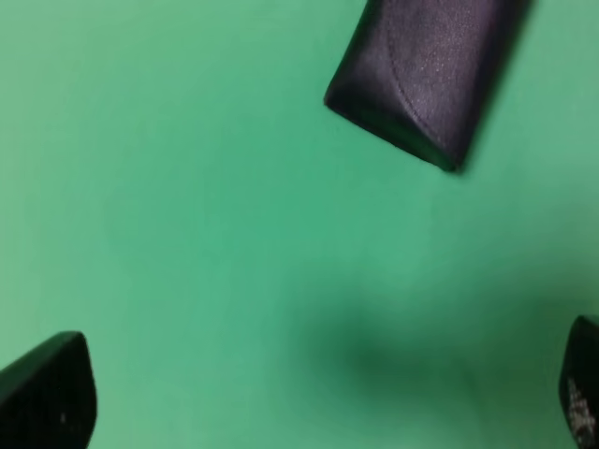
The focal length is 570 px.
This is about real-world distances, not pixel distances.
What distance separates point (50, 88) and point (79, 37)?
29mm

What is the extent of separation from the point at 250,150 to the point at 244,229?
4.0 centimetres

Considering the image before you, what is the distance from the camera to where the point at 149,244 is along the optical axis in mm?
283

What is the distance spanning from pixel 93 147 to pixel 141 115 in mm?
29

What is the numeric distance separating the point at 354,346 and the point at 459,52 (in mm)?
148

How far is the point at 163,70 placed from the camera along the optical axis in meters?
0.28

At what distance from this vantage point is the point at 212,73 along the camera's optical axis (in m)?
0.28

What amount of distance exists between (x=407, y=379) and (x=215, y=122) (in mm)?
159

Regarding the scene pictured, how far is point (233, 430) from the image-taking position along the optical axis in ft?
0.93

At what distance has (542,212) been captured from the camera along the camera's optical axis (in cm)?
28.2

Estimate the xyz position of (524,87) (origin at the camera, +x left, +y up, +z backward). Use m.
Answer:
(-0.111, 0.066, -0.283)

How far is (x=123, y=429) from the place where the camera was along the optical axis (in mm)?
284

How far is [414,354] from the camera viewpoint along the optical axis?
0.28m

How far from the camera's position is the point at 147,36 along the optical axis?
0.28m

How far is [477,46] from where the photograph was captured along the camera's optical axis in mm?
260

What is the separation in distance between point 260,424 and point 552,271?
163 millimetres

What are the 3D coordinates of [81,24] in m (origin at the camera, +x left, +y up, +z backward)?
(0.107, 0.097, -0.283)

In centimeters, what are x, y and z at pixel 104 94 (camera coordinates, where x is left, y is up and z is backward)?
(9.6, 6.2, -28.3)
